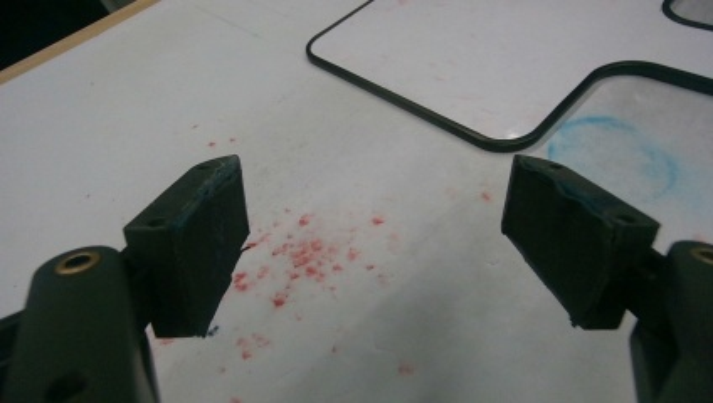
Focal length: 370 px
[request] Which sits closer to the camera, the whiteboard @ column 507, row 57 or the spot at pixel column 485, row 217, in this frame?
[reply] the spot at pixel column 485, row 217
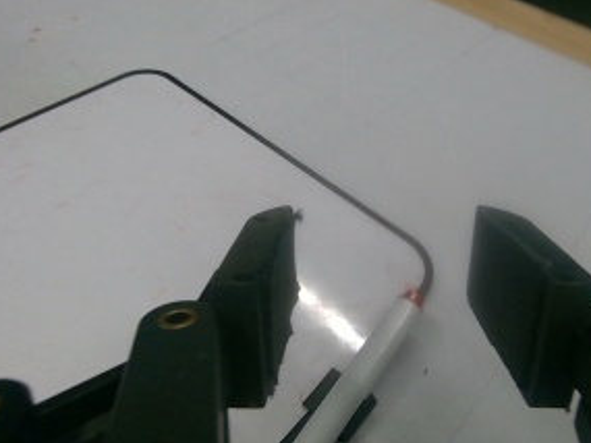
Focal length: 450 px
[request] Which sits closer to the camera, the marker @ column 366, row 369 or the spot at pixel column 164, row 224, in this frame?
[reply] the marker @ column 366, row 369
